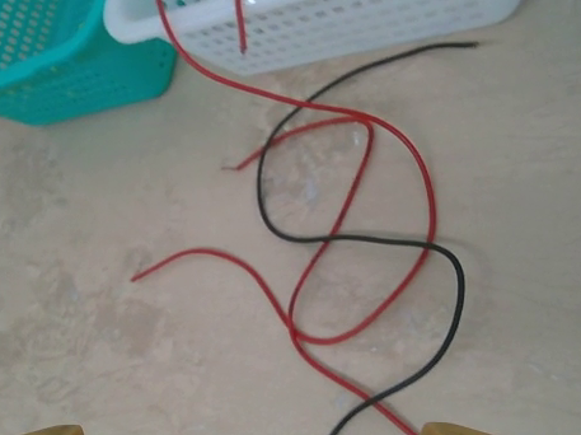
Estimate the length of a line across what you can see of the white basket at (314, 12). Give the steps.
Actual size ≈ 23.4 cm
Opposite edges: (104, 19), (501, 19)
Size in pixels = 501 - 104 = 397 px
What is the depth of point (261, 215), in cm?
33.6
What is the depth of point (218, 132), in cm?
38.4
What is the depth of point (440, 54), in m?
0.30
